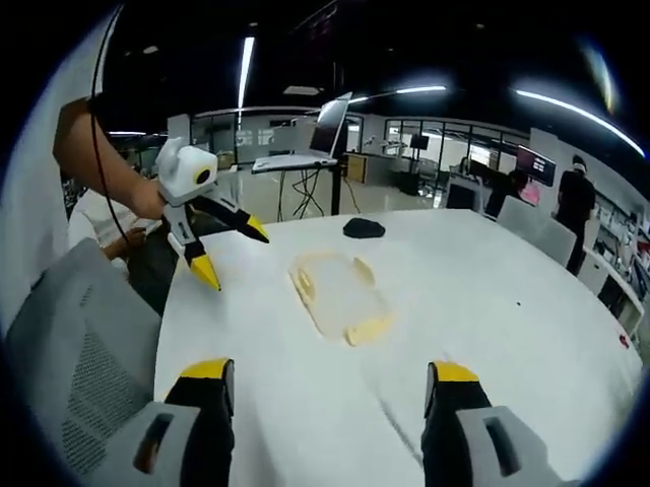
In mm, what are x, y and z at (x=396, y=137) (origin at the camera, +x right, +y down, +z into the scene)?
(1888, -3255, 4836)

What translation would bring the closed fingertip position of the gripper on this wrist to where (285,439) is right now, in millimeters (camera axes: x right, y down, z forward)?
(-47, 105, 8)

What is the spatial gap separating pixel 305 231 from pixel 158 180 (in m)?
0.353

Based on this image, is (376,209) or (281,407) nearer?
(281,407)

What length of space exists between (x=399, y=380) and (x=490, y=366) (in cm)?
13.6

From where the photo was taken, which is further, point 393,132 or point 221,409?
point 393,132

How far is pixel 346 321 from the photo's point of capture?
27.2 cm

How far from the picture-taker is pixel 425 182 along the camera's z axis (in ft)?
14.334

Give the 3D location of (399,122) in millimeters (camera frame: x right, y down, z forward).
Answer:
(1987, -3696, 4667)

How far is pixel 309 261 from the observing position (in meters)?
0.397

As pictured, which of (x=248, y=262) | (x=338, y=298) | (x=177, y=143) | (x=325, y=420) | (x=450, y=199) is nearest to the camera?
(x=325, y=420)

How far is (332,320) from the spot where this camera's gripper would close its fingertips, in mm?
147

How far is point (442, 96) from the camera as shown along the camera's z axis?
3538mm

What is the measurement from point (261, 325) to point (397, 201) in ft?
12.563

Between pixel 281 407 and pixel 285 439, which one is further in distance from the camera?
pixel 281 407

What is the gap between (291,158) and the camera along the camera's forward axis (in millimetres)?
710

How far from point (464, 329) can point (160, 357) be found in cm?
41.4

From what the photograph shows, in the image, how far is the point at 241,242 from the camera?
1.477 ft

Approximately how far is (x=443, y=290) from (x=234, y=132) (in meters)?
5.910

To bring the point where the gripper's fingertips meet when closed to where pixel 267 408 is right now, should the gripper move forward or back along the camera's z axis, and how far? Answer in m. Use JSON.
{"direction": "forward", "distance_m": 0.035}

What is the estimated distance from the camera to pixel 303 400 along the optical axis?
0.175 m

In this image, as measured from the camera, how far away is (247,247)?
1.425ft

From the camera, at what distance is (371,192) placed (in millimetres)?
4036

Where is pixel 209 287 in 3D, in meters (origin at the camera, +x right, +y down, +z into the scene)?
(-0.191, 0.047, 0.312)

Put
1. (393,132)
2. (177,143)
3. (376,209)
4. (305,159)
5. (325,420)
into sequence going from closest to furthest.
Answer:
(325,420) < (177,143) < (305,159) < (376,209) < (393,132)

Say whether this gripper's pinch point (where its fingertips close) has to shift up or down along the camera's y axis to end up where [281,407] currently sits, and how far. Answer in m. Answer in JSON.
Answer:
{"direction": "down", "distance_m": 0.087}

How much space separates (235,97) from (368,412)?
6.116 meters
